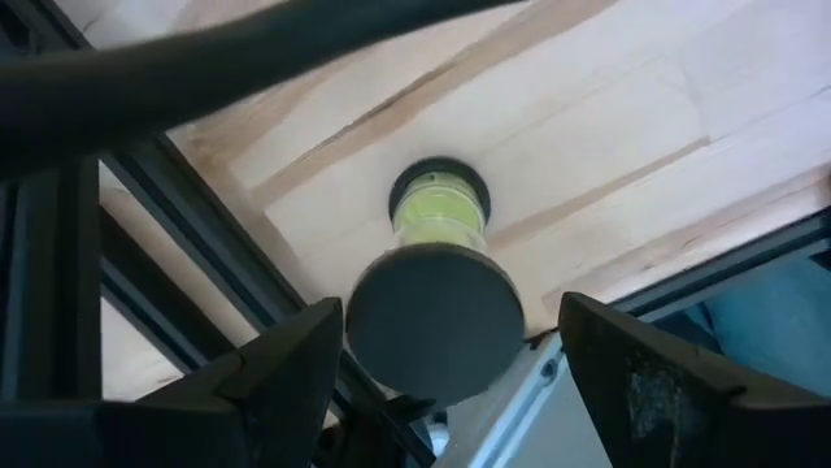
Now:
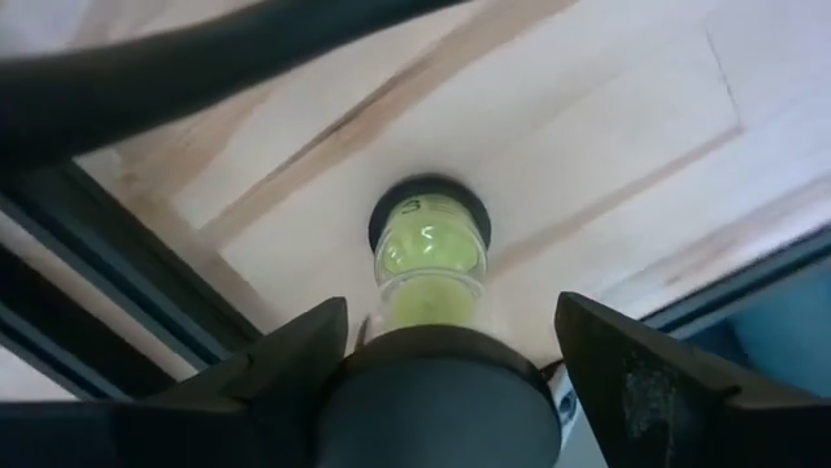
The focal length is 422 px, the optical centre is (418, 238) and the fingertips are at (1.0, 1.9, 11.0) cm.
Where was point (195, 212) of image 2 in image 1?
[248, 176]
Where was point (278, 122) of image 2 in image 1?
[327, 105]
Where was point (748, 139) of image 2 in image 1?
[715, 150]
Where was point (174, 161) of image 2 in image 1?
[237, 132]
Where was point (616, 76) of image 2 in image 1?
[603, 88]
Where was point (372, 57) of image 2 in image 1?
[409, 56]
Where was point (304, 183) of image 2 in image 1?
[342, 158]
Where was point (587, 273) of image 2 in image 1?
[573, 255]
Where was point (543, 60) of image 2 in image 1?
[546, 71]
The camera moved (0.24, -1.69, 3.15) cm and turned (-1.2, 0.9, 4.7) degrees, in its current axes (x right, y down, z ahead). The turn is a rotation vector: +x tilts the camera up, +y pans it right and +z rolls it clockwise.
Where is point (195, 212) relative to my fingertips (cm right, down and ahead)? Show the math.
In image 1: (248, 176)
Lens distortion: small
With the camera's turn undone = (248, 176) rotated by (1.2, -0.9, -4.7) degrees = (235, 181)
Disparity in x = 235 - 195 = 40 px
Pixels from centre = 235 - 418 = -183 px
Depth = (focal length * move right - pixels from centre * move ahead) / disparity = (422 * 0.24 - (-183) * 3.15) / 40 = (101.28 - (-576.45)) / 40 = 677.73 / 40 = 16.9 cm
Right of the camera = (x - centre x) * depth / focal length = (195 - 418) * 16.9 / 422 = -8.9 cm
Down from the camera = (y - centre y) * depth / focal length = (212 - 238) * 16.9 / 422 = -1.0 cm
Offset = (right, down, depth) - fingertips = (-8.9, -1.0, 16.9) - (1.0, 1.9, 11.0) = (-9.9, -2.9, 5.9) cm
If I closed now, would that point be between the fingertips? no
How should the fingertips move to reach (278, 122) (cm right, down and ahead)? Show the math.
In image 1: (327, 105)
Lens distortion: small
With the camera's turn undone = (327, 105) rotated by (1.2, -0.9, -4.7) degrees = (308, 103)
Disparity in x = 308 - 278 = 30 px
Pixels from centre = 308 - 418 = -110 px
Depth = (focal length * move right - pixels from centre * move ahead) / disparity = (422 * 0.24 - (-110) * 3.15) / 30 = (101.28 - (-346.5)) / 30 = 447.78 / 30 = 14.9 cm
Right of the camera = (x - centre x) * depth / focal length = (278 - 418) * 14.9 / 422 = -4.9 cm
Down from the camera = (y - centre y) * depth / focal length = (122 - 238) * 14.9 / 422 = -4.1 cm
Offset = (right, down, depth) - fingertips = (-4.9, -4.1, 14.9) - (1.0, 1.9, 11.0) = (-5.9, -6.0, 3.9) cm
If I closed now, would that point be between the fingertips? no
